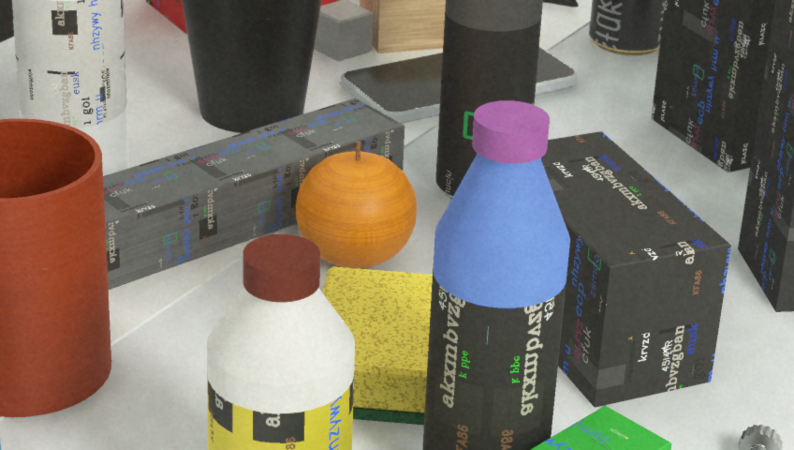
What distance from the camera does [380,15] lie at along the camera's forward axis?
3.848 feet

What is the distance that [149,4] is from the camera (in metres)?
1.243

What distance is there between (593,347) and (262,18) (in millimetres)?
315

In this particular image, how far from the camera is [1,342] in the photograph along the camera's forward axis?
0.792m

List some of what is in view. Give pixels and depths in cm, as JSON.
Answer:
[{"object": "box", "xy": [632, 276], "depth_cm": 80.9}, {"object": "sponge", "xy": [385, 339], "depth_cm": 83.0}]

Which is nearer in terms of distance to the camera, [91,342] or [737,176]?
[91,342]

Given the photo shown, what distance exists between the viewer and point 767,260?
0.930 meters

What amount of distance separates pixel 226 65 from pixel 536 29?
0.195 meters

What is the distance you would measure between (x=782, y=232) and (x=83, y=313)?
0.355m

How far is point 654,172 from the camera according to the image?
105.4 centimetres

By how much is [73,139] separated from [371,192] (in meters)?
0.165

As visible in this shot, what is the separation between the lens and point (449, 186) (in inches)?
39.62

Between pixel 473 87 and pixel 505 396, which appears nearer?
pixel 505 396

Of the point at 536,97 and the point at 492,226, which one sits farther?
the point at 536,97

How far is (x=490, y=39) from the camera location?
95.4cm

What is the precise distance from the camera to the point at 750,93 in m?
1.035

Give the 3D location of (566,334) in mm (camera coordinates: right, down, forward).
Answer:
(82, 52, 853)

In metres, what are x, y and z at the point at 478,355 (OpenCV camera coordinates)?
(0.033, 0.053, 0.725)
